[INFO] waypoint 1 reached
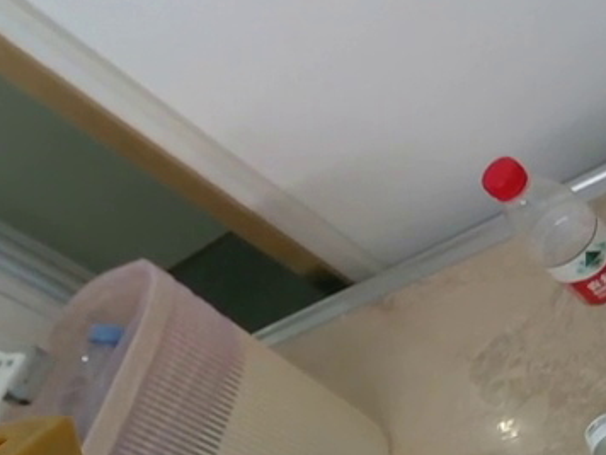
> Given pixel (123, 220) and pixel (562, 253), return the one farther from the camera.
Pixel (123, 220).
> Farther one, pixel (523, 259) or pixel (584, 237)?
Pixel (523, 259).
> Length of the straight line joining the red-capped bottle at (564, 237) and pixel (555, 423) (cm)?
~15.8 cm.
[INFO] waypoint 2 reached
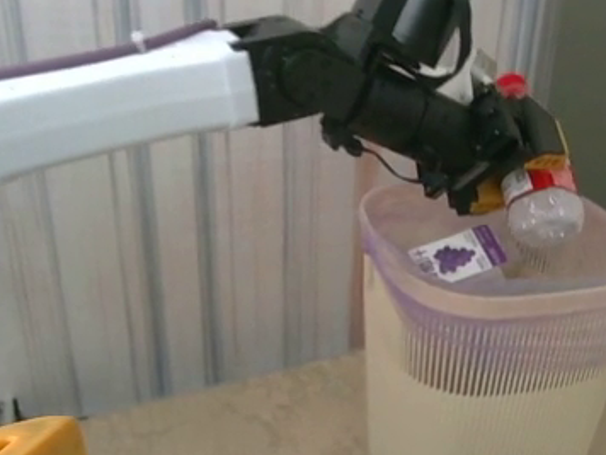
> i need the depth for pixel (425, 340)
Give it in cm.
~55.6 cm.
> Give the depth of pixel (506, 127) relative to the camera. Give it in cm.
~48.3 cm.
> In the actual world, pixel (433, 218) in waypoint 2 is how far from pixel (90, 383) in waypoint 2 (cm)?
~49.7 cm.
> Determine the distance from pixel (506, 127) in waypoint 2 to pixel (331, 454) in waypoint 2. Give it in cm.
~45.8 cm.
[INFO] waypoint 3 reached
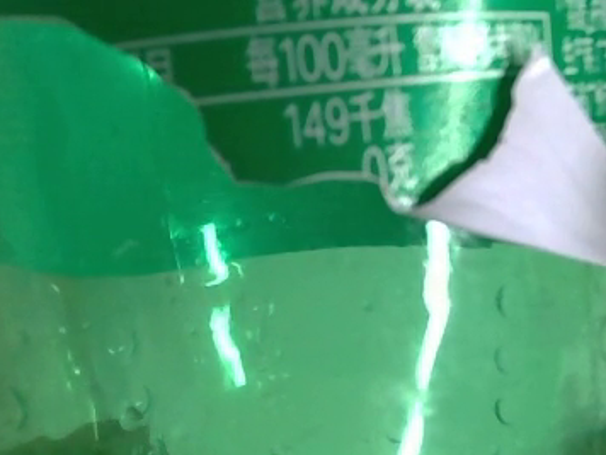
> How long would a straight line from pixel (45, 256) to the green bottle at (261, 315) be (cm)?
~1.6 cm.
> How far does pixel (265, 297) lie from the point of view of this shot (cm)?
~4.7 cm.
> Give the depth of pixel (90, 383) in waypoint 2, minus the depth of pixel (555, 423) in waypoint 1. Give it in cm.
35.7 cm.
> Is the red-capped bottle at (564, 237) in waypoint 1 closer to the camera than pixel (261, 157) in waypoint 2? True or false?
True.
